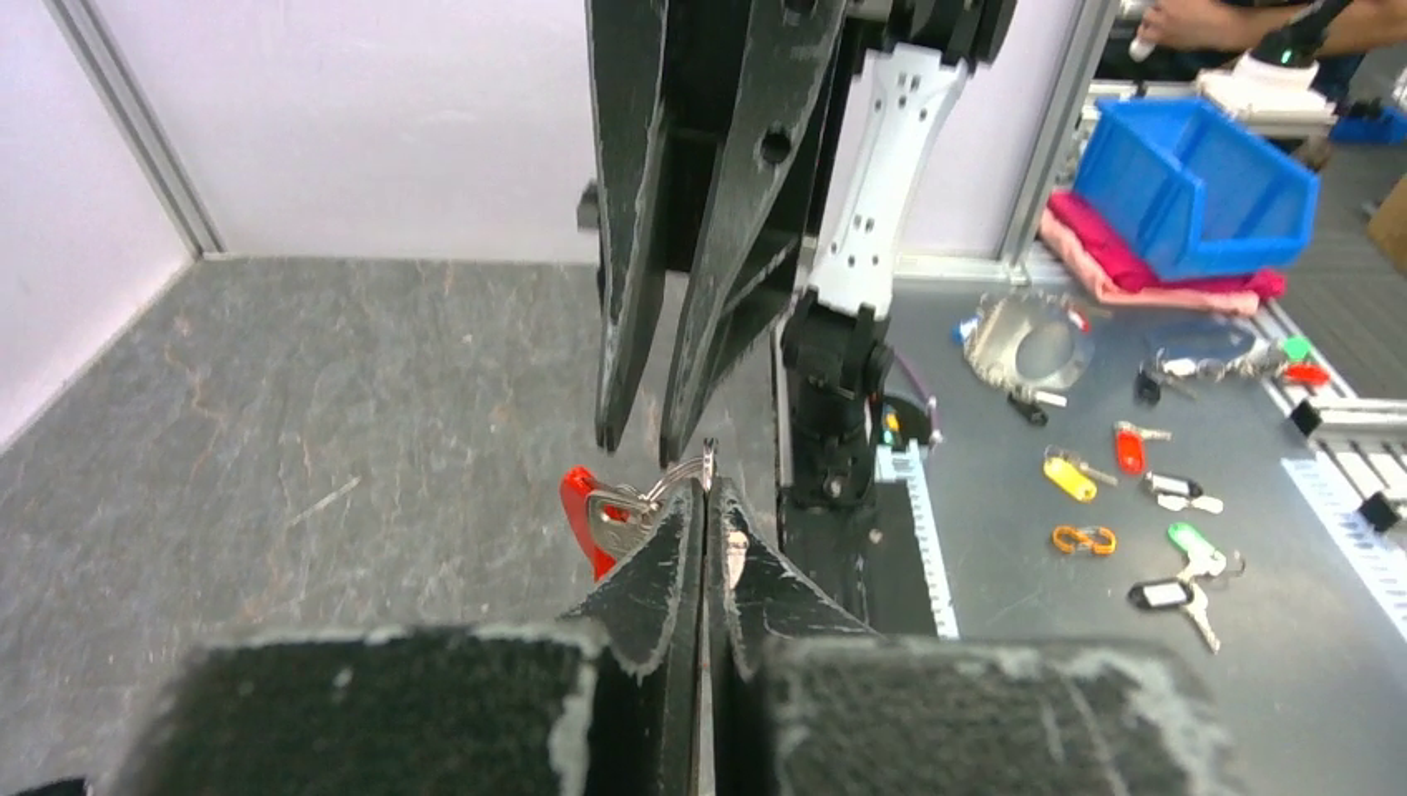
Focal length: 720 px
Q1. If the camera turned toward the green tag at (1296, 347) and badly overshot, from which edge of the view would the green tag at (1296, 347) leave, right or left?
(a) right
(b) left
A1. b

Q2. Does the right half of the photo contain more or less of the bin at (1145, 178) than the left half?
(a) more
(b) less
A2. a

